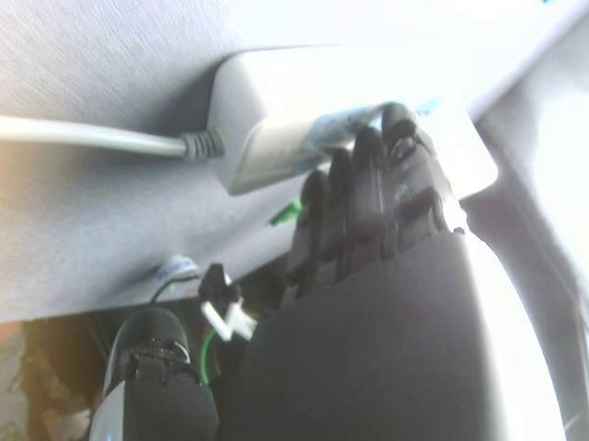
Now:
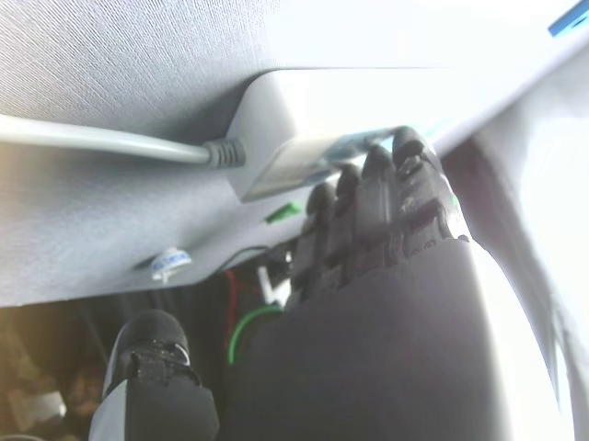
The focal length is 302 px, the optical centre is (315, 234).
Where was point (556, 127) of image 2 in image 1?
[565, 104]
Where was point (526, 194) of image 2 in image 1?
[541, 178]
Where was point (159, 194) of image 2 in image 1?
[148, 196]
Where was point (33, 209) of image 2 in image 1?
[21, 216]
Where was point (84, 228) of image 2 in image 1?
[78, 235]
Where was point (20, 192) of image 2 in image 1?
[3, 197]
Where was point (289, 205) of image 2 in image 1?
[291, 205]
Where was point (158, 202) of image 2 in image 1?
[150, 205]
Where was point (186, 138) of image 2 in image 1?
[161, 133]
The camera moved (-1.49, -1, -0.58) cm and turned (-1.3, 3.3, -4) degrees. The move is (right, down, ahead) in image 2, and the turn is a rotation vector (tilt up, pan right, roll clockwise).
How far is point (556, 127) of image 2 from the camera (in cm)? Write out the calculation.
Match in image 1: (565, 104)
Lens distortion: small
Corrected for the turn = (565, 104) rotated by (1.3, -3.3, 4) degrees = (547, 118)
Shift in x = 547 - 556 = -9 px, too small to triangulate
Estimated depth: about 42.0 cm
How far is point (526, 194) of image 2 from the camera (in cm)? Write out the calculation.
Match in image 1: (541, 178)
Lens distortion: small
Corrected for the turn = (541, 178) rotated by (1.3, -3.3, 4) degrees = (519, 188)
Shift in x = 519 - 526 = -7 px, too small to triangulate
Estimated depth: about 50.3 cm
